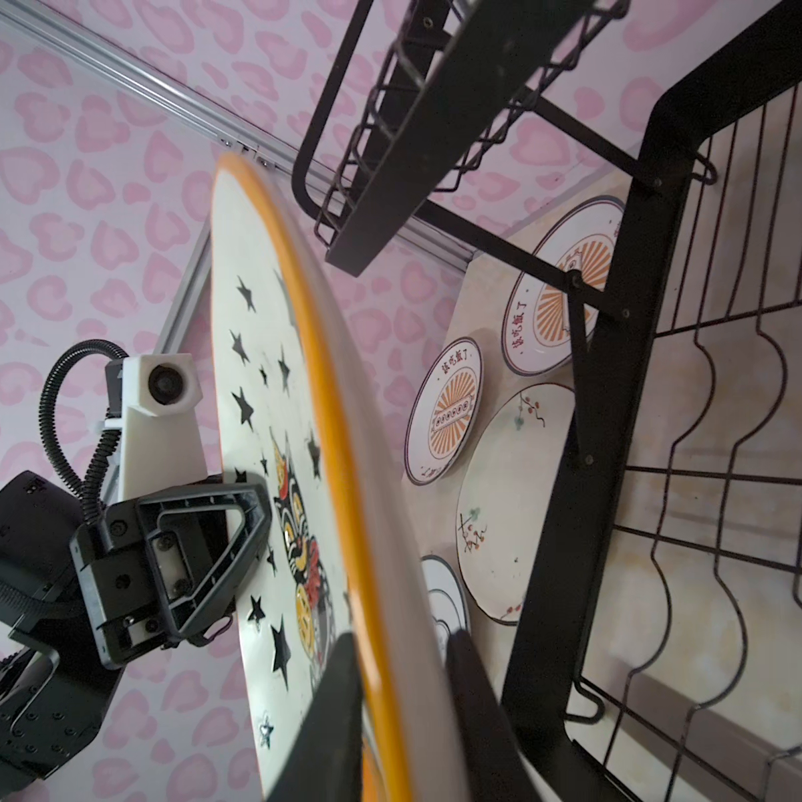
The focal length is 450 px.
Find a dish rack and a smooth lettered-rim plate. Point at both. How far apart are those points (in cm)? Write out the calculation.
Dish rack: pixel (461, 79), depth ≈ 10.2 cm
Smooth lettered-rim plate: pixel (448, 396), depth ≈ 64.6 cm
Difference across the image ≈ 8.0 cm
Depth difference = 64.6 - 10.2 = 54.4 cm
Total distance = sqrt(difference across the image^2 + depth difference^2) = sqrt(8.0^2 + 54.4^2) = 55.0 cm
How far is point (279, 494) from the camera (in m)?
0.175
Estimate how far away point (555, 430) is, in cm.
40.0
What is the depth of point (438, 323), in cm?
82.7
